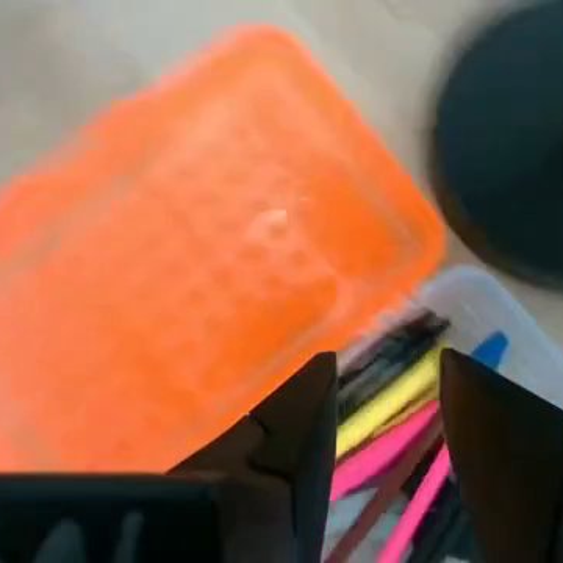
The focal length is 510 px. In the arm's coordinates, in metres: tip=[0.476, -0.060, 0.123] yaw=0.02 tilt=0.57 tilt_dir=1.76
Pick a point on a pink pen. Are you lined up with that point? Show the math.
Pink pen: at (365, 463)
Going straight down, the gripper lands at: (389, 377)
Offset right in the image: about -0.010 m
Offset up in the image: about -0.032 m
Image right, in the arm's axes = (cos(yaw), sin(yaw)) = (cos(0.02), sin(0.02)) = (1.000, 0.020)
Image up, in the arm's axes = (-sin(yaw), cos(yaw)) = (-0.020, 1.000)
Move = offset right * image right + offset up * image up = -0.010 * (1.000, 0.020) + (-0.032) * (-0.020, 1.000) = (-0.009, -0.032) m
Target = tip + move = (0.476, -0.060) + (-0.009, -0.032) = (0.467, -0.092) m
Distance to move = sqrt((-0.009)^2 + (-0.032)^2) = 0.033 m
Lined up (within 0.02 m)? 0.033 >= 0.02, so no
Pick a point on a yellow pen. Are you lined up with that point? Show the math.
Yellow pen: at (418, 380)
Going straight down, the gripper lands at: (389, 377)
Offset right in the image: about 0.011 m
Offset up in the image: about -0.001 m
Image right, in the arm's axes = (cos(yaw), sin(yaw)) = (cos(0.02), sin(0.02)) = (1.000, 0.020)
Image up, in the arm's axes = (-sin(yaw), cos(yaw)) = (-0.020, 1.000)
Move = offset right * image right + offset up * image up = 0.011 * (1.000, 0.020) + (-0.001) * (-0.020, 1.000) = (0.011, -0.001) m
Target = tip + move = (0.476, -0.060) + (0.011, -0.001) = (0.487, -0.061) m
Distance to move = sqrt(0.011^2 + (-0.001)^2) = 0.011 m
Lined up (within 0.02 m)? 0.011 < 0.02, so yes
